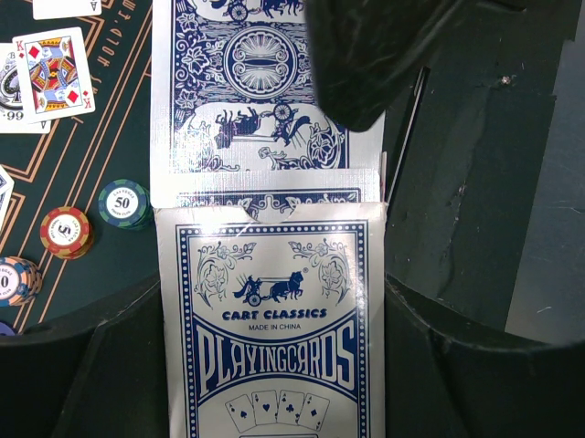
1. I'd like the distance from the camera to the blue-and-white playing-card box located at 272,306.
approx. 10.2 centimetres
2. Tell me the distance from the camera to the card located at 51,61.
approx. 33.5 centimetres
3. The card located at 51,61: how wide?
approx. 6.3 centimetres
